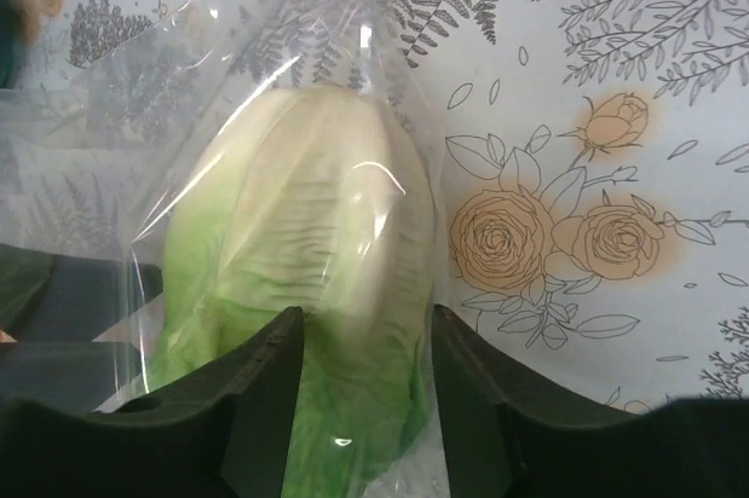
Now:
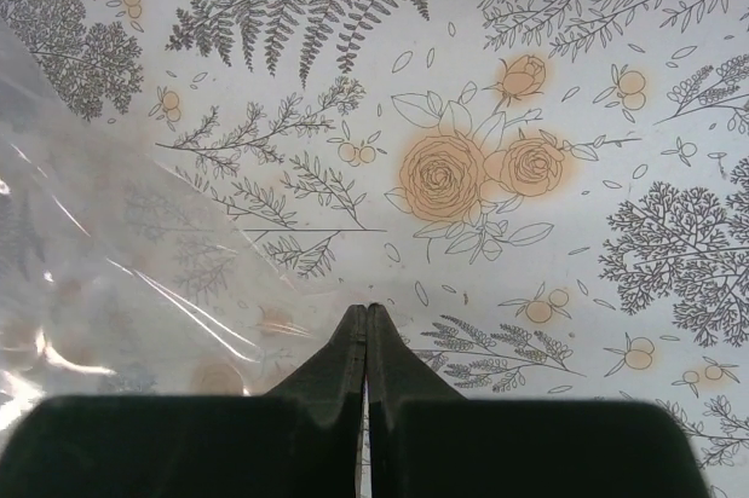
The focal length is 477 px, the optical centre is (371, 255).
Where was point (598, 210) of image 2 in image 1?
[707, 312]
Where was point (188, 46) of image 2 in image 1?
[241, 70]
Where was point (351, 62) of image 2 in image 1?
[401, 94]
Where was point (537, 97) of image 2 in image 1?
[633, 151]
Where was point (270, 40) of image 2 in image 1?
[318, 65]
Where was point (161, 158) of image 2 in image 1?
hidden
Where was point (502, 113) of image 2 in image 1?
[582, 168]
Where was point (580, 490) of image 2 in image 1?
on the gripper
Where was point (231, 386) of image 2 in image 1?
hidden
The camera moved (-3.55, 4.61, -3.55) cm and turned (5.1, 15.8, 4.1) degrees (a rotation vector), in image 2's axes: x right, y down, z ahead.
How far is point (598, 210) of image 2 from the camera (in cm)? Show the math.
In image 1: (707, 312)
Lens distortion: small
With the camera's turn undone = (707, 312) rotated by (-5.1, -15.8, -4.1) degrees = (545, 328)
Shift in y = 328 - 210 = 118 px
Pixels from centre = 328 - 255 = 73 px
Depth = (focal length × move down - pixels from centre × move ahead) / shift = (477 × 4.61 - 73 × (-3.55)) / 118 = (2198.97 - (-259.15)) / 118 = 2458.12 / 118 = 20.8 cm
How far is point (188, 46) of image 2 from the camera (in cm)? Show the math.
In image 1: (241, 70)
Lens distortion: small
With the camera's turn undone = (241, 70) rotated by (-5.1, -15.8, -4.1) degrees = (78, 113)
Shift in x = 78 - 188 = -110 px
Pixels from centre = 78 - 371 = -293 px
Depth = (focal length × move right - pixels from centre × move ahead) / shift = (477 × (-3.55) - (-293) × (-3.55)) / (-110) = (-1693.35 - 1040.15) / (-110) = -2733.5 / (-110) = 24.9 cm
